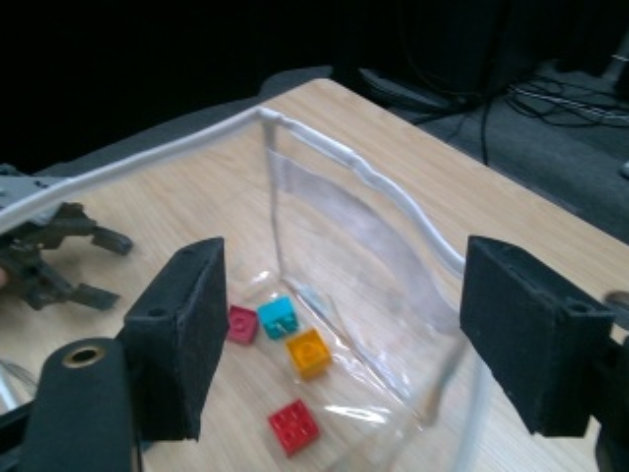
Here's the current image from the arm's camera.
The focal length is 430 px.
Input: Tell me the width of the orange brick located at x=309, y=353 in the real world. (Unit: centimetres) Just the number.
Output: 3.2
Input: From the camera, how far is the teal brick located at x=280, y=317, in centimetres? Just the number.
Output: 38.2
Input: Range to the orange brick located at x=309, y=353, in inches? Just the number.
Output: 14.6
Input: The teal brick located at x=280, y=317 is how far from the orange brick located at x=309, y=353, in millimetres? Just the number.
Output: 41
